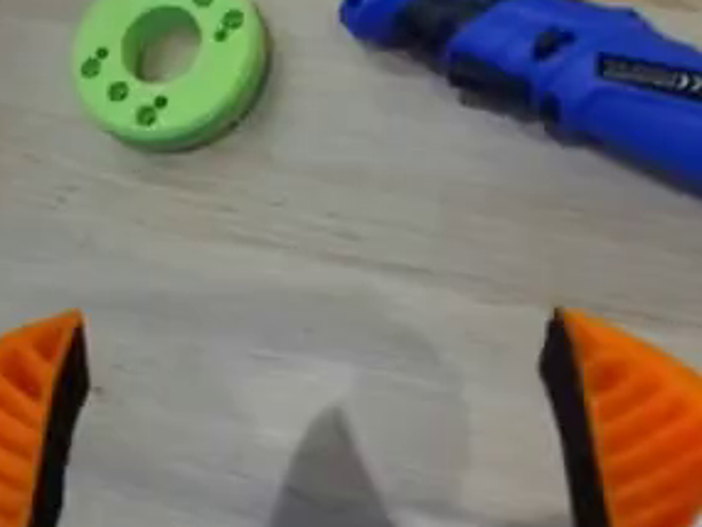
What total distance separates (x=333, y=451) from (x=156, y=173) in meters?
0.151

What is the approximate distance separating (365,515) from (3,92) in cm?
26.6

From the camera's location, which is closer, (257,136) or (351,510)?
(351,510)

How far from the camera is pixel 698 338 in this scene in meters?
0.358

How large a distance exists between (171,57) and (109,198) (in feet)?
0.235

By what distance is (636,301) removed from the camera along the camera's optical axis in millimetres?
365

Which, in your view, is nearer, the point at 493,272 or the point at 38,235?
the point at 493,272

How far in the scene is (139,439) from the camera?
380 millimetres

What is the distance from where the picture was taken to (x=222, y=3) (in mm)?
402

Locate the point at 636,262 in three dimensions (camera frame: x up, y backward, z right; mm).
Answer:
(0, -369, 114)

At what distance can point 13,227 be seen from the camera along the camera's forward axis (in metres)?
0.415

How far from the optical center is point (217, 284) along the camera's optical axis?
393 millimetres

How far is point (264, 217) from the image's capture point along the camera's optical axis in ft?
1.303

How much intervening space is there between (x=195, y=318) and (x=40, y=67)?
153mm

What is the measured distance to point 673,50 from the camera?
34.6cm

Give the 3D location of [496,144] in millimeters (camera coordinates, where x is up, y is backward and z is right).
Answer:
(51, -390, 61)

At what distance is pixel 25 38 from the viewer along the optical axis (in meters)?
0.440

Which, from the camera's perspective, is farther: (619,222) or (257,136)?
(257,136)

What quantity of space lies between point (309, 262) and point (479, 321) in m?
0.076

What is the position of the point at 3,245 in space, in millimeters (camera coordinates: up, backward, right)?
(9, -413, -163)

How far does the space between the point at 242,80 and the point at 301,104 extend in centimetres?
3.0
